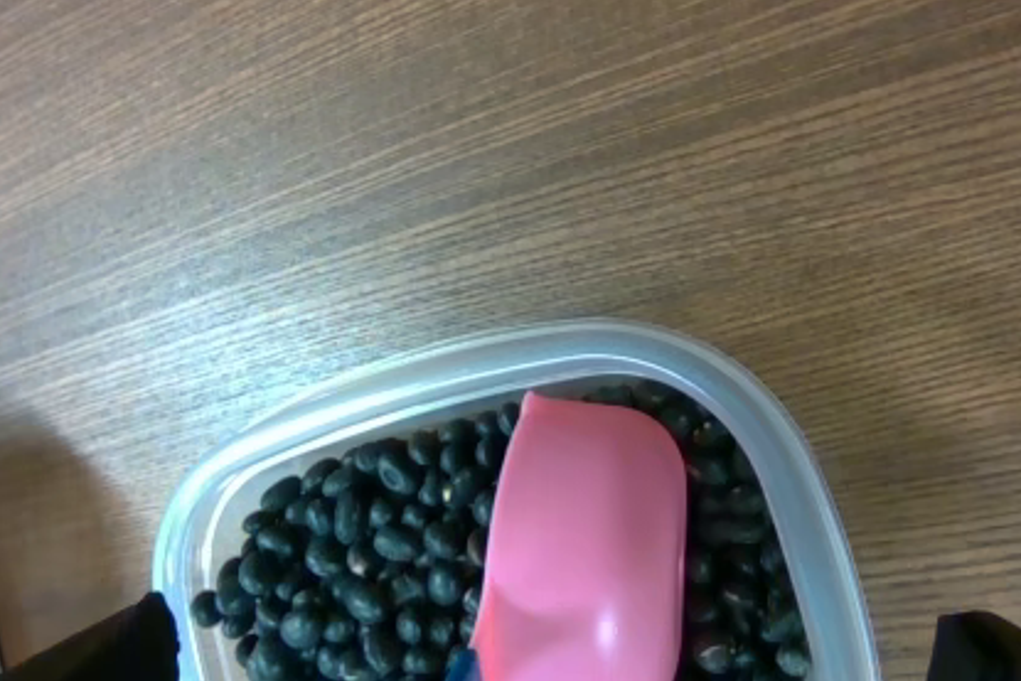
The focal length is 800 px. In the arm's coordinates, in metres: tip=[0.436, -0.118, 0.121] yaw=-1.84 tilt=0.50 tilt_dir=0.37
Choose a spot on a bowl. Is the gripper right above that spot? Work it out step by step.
Bowl: at (434, 384)
Going straight down, the gripper lands at: (683, 507)
Gap right in the picture ~ -0.054 m
Gap up in the picture ~ 0.026 m
Picture right, in the arm's axes = (cos(yaw), sin(yaw)) = (cos(-1.84), sin(-1.84)) = (-0.266, -0.964)
Picture up, in the arm's axes = (-sin(yaw), cos(yaw)) = (0.964, -0.266)
Move = gap right * picture right + gap up * picture up = -0.054 * (-0.266, -0.964) + 0.026 * (0.964, -0.266) = (0.039, 0.045) m
Target = tip + move = (0.436, -0.118) + (0.039, 0.045) = (0.475, -0.073) m
Distance to move = sqrt(0.039**2 + 0.045**2) = 0.060 m
Lined up (within 0.02 m)? 0.060 >= 0.02, so no
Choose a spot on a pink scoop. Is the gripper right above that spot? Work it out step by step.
Pink scoop: at (581, 601)
Going straight down, the gripper lands at: (683, 507)
Gap right in the picture ~ -0.016 m
Gap up in the picture ~ -0.016 m
Picture right, in the arm's axes = (cos(yaw), sin(yaw)) = (cos(-1.84), sin(-1.84)) = (-0.266, -0.964)
Picture up, in the arm's axes = (-sin(yaw), cos(yaw)) = (0.964, -0.266)
Move = gap right * picture right + gap up * picture up = -0.016 * (-0.266, -0.964) + (-0.016) * (0.964, -0.266) = (-0.011, 0.020) m
Target = tip + move = (0.436, -0.118) + (-0.011, 0.020) = (0.425, -0.098) m
Distance to move = sqrt((-0.011)**2 + 0.020**2) = 0.023 m
Lined up (within 0.02 m)? 0.023 >= 0.02, so no
